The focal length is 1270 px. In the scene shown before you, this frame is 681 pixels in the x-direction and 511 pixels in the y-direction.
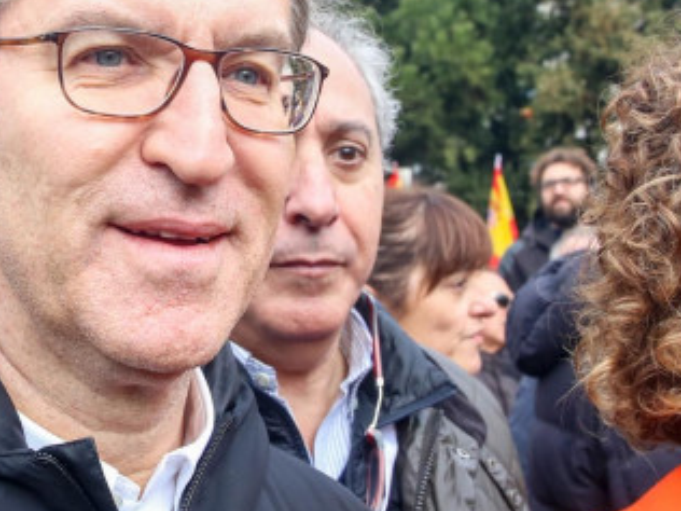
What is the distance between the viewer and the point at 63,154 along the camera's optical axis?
1569 millimetres

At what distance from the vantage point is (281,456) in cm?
201

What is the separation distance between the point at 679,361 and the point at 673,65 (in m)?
0.50

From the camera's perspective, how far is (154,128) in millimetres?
1597

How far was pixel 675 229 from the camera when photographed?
75.2 inches

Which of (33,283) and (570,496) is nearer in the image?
(33,283)

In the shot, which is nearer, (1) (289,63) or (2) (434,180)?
(1) (289,63)

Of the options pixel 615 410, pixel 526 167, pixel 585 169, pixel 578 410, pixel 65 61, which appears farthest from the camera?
pixel 526 167

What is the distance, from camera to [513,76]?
28.8 meters

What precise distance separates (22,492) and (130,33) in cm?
58

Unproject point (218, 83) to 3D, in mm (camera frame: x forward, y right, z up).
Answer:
(1646, -159, 225)

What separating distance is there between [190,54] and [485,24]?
27.7m

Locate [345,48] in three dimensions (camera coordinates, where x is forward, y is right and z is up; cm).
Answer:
(285, 1, 46)

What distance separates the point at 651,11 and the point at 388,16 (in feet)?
18.6

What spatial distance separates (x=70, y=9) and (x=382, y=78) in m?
1.49

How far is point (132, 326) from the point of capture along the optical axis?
1.57m

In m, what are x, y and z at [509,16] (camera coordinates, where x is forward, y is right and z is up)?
(28.91, 3.83, 5.43)

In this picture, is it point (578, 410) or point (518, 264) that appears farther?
point (518, 264)

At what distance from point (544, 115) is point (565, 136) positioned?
0.87 m

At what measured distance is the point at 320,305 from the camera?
2.57m

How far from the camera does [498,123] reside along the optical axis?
29.2 m

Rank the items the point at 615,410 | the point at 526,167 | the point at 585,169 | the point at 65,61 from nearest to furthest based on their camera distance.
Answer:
the point at 65,61 → the point at 615,410 → the point at 585,169 → the point at 526,167

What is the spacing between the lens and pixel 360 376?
2.69m
